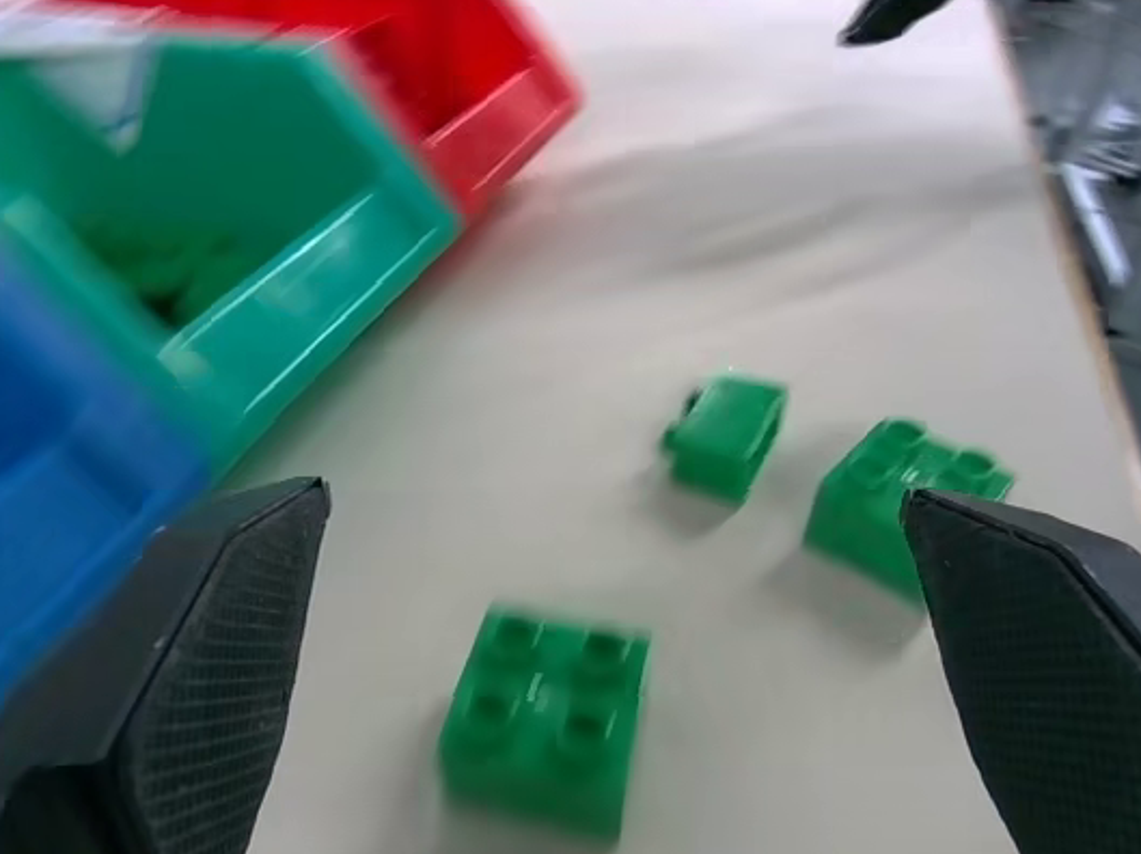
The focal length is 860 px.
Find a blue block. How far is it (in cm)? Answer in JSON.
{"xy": [26, 466], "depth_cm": 14.9}
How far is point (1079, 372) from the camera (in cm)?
24.2
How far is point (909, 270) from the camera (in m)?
0.29
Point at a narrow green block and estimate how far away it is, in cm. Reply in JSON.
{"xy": [721, 438], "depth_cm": 20.5}
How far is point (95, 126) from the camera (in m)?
0.27
